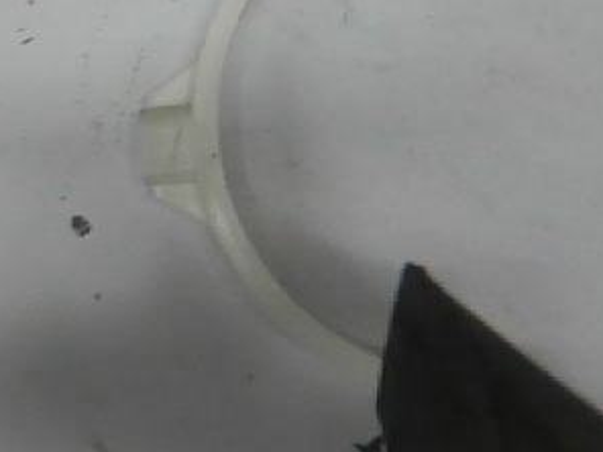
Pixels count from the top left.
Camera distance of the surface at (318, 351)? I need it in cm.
Around 23.9 cm
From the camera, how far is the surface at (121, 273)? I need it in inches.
Around 9.2 in
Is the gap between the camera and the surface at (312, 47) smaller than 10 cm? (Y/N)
N
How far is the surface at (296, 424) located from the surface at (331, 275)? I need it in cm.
Around 3.5 cm
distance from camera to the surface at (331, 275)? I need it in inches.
Around 9.4 in
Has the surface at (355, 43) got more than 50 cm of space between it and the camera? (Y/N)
N
